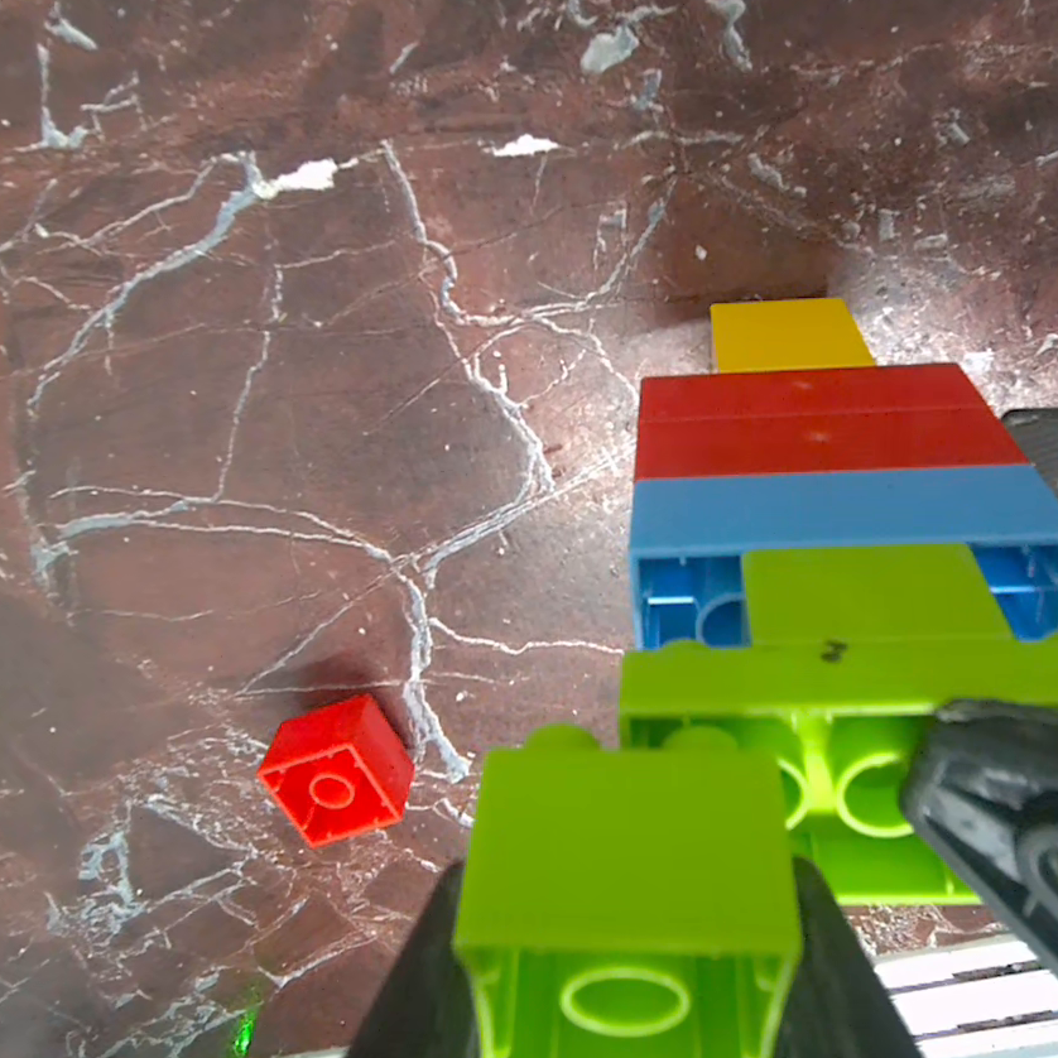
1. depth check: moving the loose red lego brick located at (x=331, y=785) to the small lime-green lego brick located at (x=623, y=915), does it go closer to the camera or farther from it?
closer
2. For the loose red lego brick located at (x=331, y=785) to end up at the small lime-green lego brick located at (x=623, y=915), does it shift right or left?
right
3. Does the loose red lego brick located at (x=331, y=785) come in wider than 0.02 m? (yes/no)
yes
